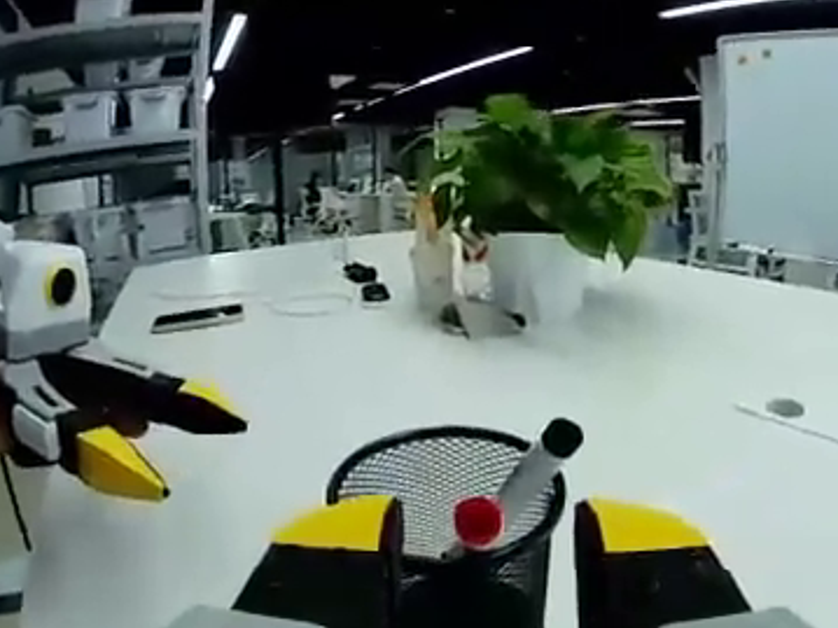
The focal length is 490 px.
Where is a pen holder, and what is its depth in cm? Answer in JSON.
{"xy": [468, 615], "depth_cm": 14.8}
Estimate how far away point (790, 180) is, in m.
1.095
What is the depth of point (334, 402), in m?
0.477
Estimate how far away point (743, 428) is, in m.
0.378
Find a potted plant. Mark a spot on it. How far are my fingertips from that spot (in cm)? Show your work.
Where the fingertips would meet: pixel (509, 476), depth ≈ 12.8 cm
Potted plant: pixel (556, 187), depth ≈ 63.2 cm
Forward = object depth − fingertip depth = 63.2 − 12.8 = 50.4 cm
Right of the fingertips ≈ 10.4 cm
Down from the fingertips ≈ -17.0 cm
Total distance = √(forward² + right² + down²) = √(50.4² + 10.4² + (-17.0)²) = 54.2 cm
